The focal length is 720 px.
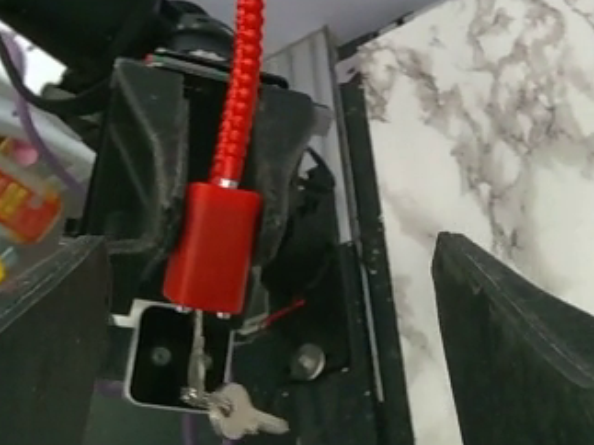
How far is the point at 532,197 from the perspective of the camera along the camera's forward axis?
54.3 cm

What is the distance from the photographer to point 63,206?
88.6 centimetres

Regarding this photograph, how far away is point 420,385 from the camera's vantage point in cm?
52.3

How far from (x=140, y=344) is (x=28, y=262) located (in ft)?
2.03

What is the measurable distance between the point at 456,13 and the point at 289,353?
0.36 meters

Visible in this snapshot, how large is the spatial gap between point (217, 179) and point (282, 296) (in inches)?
17.55

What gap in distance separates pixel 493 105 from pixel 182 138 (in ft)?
1.49

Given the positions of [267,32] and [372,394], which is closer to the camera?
[372,394]

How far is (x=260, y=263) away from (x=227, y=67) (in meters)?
0.10

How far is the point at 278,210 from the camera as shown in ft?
0.62

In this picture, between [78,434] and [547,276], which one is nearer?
[78,434]

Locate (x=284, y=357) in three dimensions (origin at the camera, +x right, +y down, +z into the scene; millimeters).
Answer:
(-10, 108, 597)

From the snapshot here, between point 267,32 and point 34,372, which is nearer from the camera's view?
point 34,372

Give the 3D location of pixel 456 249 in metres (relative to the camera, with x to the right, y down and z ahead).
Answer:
(0.028, 0.005, 0.128)

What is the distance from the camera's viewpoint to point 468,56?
649mm

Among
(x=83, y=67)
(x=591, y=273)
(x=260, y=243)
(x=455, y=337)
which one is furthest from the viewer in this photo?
(x=591, y=273)

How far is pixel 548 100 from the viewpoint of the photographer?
57.6 cm

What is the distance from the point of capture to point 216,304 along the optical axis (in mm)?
179

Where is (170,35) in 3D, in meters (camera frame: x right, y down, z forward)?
(-0.059, -0.087, 0.329)

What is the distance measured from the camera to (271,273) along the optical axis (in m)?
0.61

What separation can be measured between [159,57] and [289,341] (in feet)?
1.29

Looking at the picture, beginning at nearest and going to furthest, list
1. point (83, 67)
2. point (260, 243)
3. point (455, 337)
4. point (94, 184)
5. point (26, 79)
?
point (455, 337), point (260, 243), point (94, 184), point (83, 67), point (26, 79)

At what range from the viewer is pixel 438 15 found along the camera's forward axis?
0.69m
